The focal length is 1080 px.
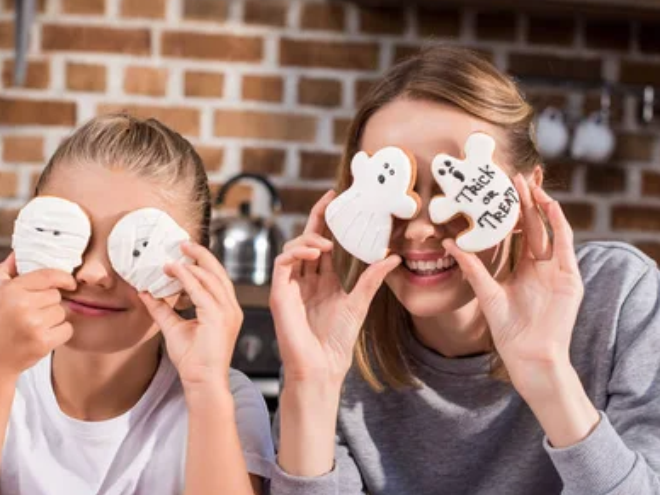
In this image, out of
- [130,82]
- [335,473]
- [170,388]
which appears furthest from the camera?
[130,82]

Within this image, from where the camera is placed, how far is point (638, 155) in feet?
8.92

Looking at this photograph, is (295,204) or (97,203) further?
(295,204)

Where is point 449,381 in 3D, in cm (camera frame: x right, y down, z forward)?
(13, 15, 121)

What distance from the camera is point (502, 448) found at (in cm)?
120

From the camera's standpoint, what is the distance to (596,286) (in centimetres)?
121

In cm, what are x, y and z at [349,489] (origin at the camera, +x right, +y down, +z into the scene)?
(2, 25, 113)

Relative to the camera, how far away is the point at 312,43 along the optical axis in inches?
101

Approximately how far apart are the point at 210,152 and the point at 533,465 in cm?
152

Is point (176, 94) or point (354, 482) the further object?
point (176, 94)

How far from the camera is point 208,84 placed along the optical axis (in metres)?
2.52

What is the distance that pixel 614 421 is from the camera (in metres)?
1.10

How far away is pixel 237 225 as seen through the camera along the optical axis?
217cm

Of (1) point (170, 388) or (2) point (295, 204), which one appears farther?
(2) point (295, 204)

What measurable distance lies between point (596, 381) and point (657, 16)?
1.61 meters

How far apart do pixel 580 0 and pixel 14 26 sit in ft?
4.21

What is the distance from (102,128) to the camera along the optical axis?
1.05 meters

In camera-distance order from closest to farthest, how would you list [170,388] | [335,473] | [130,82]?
[335,473]
[170,388]
[130,82]

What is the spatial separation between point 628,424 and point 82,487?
558mm

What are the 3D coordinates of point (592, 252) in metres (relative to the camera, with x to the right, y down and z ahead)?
(0.31, 0.01, 1.27)

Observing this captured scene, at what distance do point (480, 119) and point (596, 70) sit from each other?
5.64 ft

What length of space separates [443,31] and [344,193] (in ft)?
5.55

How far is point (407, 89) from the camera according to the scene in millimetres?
1110
